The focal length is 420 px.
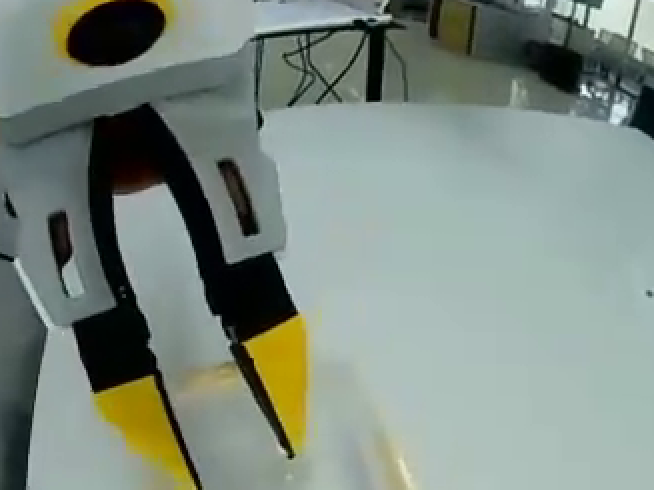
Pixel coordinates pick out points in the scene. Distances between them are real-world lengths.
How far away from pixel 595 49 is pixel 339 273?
5414 millimetres

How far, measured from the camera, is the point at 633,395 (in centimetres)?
26.3

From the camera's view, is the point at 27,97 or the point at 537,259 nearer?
the point at 27,97

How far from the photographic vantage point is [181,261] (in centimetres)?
36.5

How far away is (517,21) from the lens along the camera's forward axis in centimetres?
397.2

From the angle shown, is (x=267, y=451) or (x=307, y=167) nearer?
(x=267, y=451)

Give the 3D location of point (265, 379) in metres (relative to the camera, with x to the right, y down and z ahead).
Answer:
(-0.020, 0.043, 0.129)

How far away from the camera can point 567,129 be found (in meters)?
0.715

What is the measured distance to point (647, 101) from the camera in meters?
2.941

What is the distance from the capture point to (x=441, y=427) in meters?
0.246

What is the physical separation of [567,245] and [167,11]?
1.459 ft

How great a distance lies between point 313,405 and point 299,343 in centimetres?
14.3

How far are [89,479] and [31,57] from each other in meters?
0.244

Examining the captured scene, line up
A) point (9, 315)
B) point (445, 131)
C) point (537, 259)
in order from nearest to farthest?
point (9, 315) < point (537, 259) < point (445, 131)

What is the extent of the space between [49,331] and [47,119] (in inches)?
10.81

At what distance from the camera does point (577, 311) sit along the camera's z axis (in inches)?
13.11

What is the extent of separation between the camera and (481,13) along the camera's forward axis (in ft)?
12.784

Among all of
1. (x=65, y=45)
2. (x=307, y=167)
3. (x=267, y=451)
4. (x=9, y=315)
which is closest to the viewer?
(x=65, y=45)

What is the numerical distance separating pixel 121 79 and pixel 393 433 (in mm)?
239

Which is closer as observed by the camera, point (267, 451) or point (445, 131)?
point (267, 451)

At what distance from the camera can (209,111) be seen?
128 mm

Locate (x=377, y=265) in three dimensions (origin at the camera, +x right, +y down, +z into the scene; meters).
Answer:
(0.044, 0.017, 0.367)

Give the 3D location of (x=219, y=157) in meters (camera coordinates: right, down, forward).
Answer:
(-0.034, -0.029, 0.129)
